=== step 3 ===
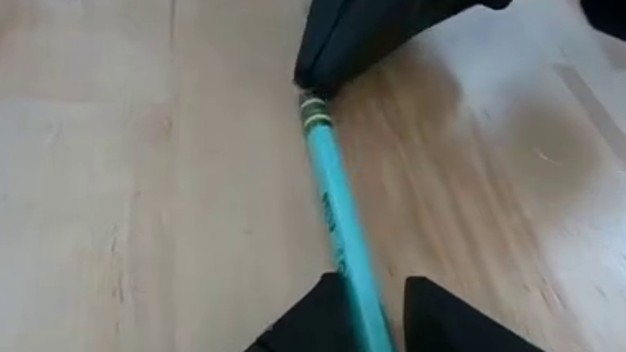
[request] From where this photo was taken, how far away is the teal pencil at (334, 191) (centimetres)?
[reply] 11.7 centimetres
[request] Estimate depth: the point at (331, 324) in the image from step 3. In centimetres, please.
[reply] 8.3 centimetres
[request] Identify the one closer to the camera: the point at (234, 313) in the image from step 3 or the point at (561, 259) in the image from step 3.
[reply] the point at (234, 313) in the image from step 3
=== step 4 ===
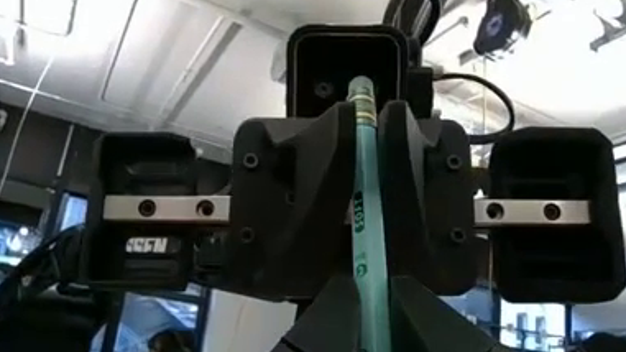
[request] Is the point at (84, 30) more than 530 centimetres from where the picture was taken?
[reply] no
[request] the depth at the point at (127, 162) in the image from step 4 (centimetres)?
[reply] 20.2 centimetres
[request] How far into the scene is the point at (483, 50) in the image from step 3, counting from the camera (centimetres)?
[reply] 18.1 centimetres
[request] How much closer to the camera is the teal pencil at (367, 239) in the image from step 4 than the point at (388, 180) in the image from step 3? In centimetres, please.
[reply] 2.7 centimetres
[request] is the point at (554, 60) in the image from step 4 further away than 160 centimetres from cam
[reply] yes
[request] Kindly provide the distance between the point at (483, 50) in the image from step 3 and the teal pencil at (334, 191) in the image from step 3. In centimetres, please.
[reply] 9.5 centimetres
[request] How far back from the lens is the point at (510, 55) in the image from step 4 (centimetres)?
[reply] 291.8 centimetres
